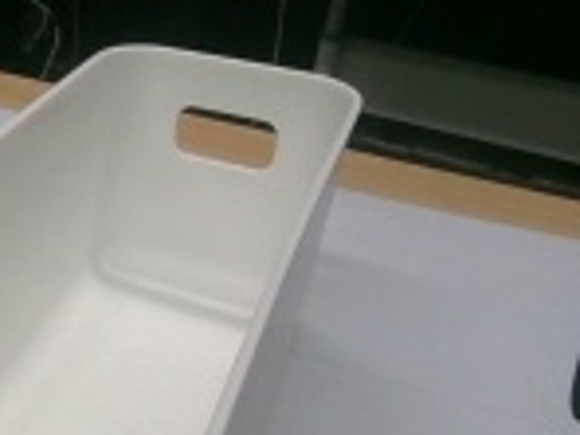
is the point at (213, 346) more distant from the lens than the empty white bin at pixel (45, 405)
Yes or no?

Yes

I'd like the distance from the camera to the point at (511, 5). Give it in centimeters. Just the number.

175.4

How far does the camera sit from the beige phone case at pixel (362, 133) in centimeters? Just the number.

Beige phone case not found

